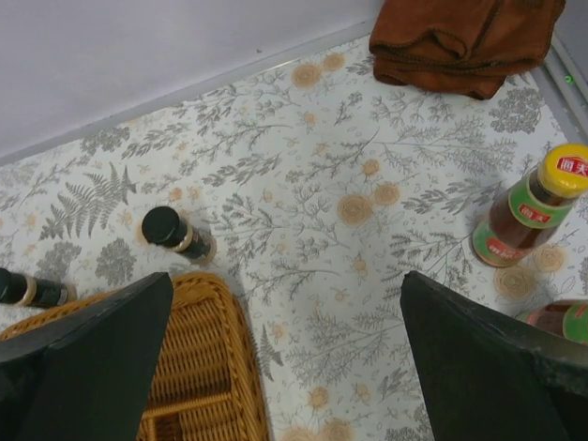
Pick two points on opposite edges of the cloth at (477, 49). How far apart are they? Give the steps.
True size ≈ 19.3 cm
Edges: (369, 49), (548, 49)
Size in the image = 548 − 369 = 179 px
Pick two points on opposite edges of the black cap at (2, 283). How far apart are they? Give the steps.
True size ≈ 3.6 cm
Edges: (2, 268), (2, 302)
Size in the image = 302 − 268 = 34 px
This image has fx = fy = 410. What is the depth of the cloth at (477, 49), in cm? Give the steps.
Depth = focal length × true size ÷ size in the image = 410 × 19.3 ÷ 179 = 44.2 cm
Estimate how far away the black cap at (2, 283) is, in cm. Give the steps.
Depth = focal length × true size ÷ size in the image = 410 × 3.6 ÷ 34 = 43.4 cm
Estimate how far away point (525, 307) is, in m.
0.403
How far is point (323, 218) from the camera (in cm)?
47.8
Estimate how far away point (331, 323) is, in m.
0.440
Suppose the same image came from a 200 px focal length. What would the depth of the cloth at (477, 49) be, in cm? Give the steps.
Depth = focal length × true size ÷ size in the image = 200 × 19.3 ÷ 179 = 21.6 cm
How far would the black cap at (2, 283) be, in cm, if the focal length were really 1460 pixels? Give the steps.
Depth = focal length × true size ÷ size in the image = 1460 × 3.6 ÷ 34 = 154.6 cm
